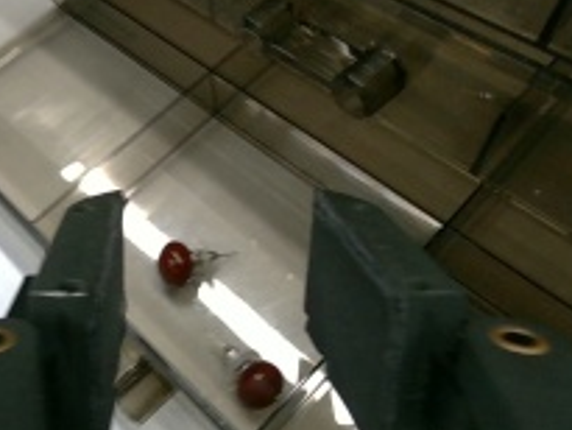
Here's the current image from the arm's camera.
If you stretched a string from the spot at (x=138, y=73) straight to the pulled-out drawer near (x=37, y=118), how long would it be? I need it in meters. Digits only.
0.035
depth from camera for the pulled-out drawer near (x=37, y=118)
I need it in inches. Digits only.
7.0
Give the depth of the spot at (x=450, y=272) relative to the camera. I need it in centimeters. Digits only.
14.8
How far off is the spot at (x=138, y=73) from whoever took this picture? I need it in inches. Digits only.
7.4
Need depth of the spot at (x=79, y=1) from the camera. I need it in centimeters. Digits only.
19.0
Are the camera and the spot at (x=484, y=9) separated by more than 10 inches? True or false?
false
